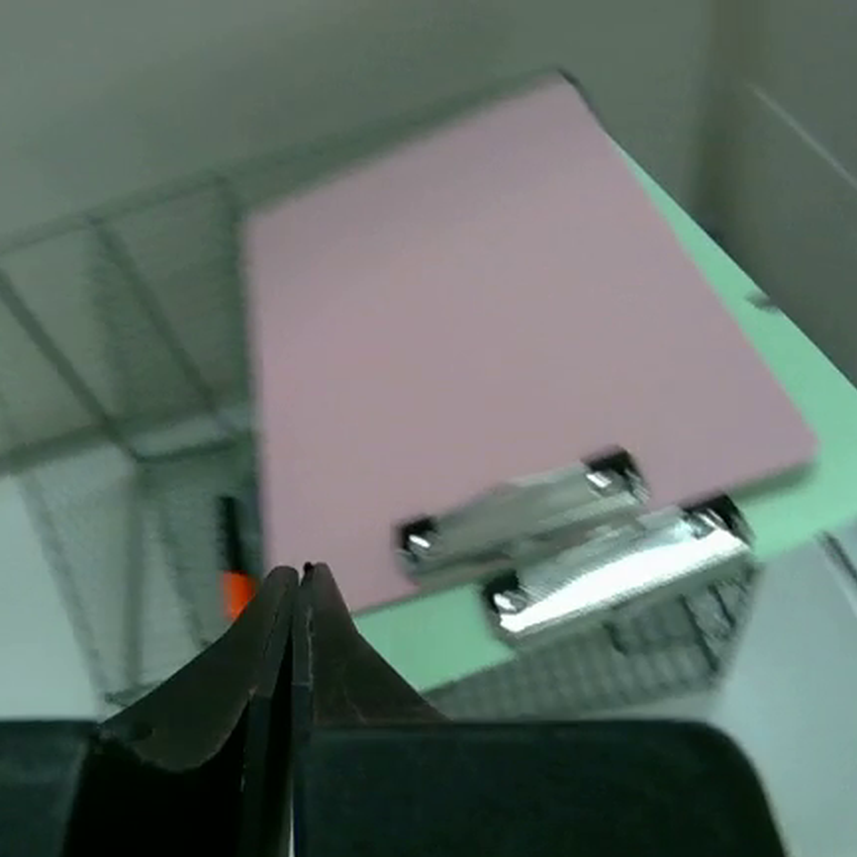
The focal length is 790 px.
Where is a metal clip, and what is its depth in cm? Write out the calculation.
Pixel: (671, 553)
Edge pixels: (489, 616), (745, 526)
Size in the image = sqrt((745 - 489)^2 + (616 - 526)^2) = 271 px
True size: about 9.5 cm
Distance = focal length * true size / size in the image = 790 * 9.5 / 271 = 27.7 cm
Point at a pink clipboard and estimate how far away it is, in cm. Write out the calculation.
Pixel: (481, 315)
Edge pixels: (260, 411), (693, 267)
Size in the image = sqrt((693 - 260)^2 + (411 - 267)^2) = 456 px
True size: about 21.3 cm
Distance = focal length * true size / size in the image = 790 * 21.3 / 456 = 36.9 cm
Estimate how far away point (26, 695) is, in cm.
60.3
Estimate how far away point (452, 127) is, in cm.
48.8
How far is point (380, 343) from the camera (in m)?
0.40
